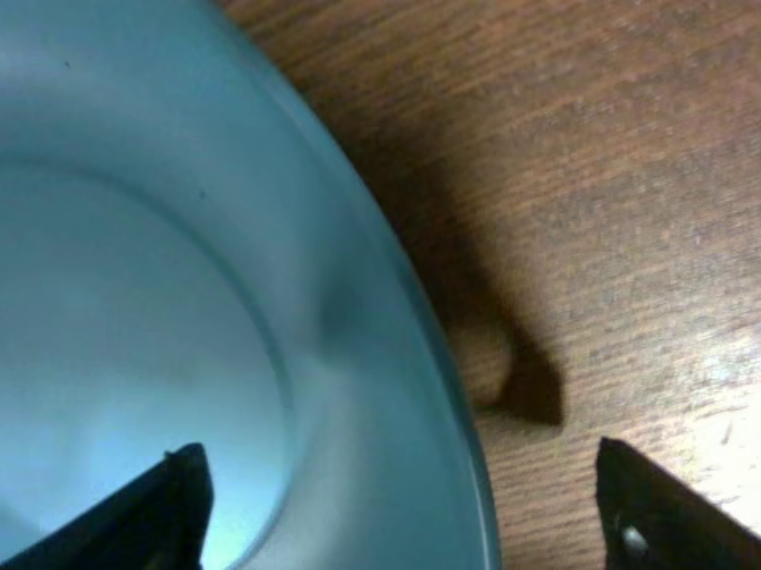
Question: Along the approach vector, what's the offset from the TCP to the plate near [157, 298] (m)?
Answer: It's 0.026 m.

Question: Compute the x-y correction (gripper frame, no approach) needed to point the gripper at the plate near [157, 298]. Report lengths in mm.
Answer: It's 50 mm left and 23 mm up.

